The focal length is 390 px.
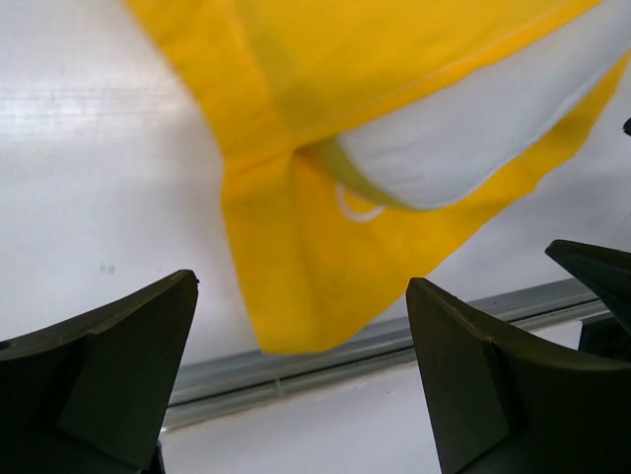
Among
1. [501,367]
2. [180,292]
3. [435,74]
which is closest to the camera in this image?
[501,367]

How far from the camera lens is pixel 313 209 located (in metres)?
0.266

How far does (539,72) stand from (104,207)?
26.6 cm

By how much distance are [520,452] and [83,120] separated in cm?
25.9

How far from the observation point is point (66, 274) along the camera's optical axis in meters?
0.245

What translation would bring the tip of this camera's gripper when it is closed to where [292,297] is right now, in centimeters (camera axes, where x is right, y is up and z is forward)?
(-0.9, -2.4, 11.5)

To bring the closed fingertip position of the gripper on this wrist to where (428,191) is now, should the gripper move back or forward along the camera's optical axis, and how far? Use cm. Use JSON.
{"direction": "forward", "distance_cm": 7.0}

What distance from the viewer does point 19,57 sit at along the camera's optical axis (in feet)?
0.685

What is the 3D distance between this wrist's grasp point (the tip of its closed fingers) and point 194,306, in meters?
0.043

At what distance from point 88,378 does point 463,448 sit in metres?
0.088

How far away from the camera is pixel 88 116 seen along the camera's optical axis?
0.225 metres

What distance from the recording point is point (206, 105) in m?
0.233

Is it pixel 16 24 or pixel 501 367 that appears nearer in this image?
pixel 501 367

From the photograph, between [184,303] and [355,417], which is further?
[355,417]

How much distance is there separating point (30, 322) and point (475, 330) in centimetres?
27.6

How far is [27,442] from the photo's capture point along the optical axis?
0.066m

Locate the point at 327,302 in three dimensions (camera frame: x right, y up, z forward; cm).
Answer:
(1.0, -4.8, 28.6)

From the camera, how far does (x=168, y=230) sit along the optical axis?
0.840 ft

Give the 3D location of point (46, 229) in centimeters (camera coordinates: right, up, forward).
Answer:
(-16.6, 0.6, 23.5)

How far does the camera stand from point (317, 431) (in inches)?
12.95

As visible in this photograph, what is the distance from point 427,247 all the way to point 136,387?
257 millimetres

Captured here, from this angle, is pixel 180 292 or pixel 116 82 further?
pixel 116 82

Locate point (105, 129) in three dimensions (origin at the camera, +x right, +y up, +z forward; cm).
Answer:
(-12.6, 6.6, 23.0)

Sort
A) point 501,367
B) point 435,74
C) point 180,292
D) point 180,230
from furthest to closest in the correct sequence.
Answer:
1. point 180,230
2. point 435,74
3. point 180,292
4. point 501,367

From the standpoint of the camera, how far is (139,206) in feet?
0.810

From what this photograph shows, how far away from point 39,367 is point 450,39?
0.205 metres

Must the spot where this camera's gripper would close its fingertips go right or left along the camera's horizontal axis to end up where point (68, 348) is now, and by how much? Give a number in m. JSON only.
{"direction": "left", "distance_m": 0.043}
